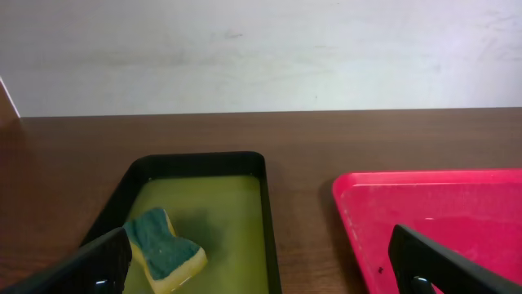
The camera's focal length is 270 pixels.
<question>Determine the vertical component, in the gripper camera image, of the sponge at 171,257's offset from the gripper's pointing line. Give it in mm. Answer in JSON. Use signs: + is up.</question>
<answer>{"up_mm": -130}</answer>
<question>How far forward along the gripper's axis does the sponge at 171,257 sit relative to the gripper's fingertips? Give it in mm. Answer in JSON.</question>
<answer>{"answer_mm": 106}</answer>
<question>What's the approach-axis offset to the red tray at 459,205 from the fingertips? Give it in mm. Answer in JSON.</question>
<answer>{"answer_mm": 208}</answer>
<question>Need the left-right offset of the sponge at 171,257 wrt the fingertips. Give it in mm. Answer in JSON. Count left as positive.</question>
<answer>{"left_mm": 84}</answer>
